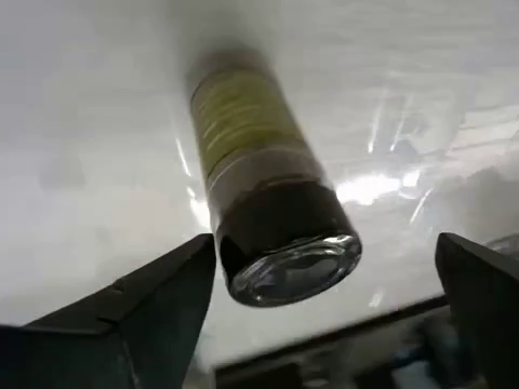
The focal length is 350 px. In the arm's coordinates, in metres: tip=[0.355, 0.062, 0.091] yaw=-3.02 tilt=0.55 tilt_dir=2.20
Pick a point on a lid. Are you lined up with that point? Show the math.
Lid: at (285, 254)
Spot straight below the gripper: (333, 254)
Gap right in the image ≈ -0.017 m
Gap up in the image ≈ 0.012 m
Image right, in the arm's axes = (cos(yaw), sin(yaw)) = (cos(-3.02), sin(-3.02)) = (-0.993, -0.121)
Image up, in the arm's axes = (-sin(yaw), cos(yaw)) = (0.121, -0.993)
Move = gap right × image right + gap up × image up = -0.017 × (-0.993, -0.121) + 0.012 × (0.121, -0.993) = (0.018, -0.010) m
Goal = tip + move = (0.355, 0.062) + (0.018, -0.010) = (0.373, 0.052) m
Distance to move = √(0.018² + (-0.010)²) = 0.021 m
Lined up (within 0.02 m)? 0.021 ≥ 0.02, so no
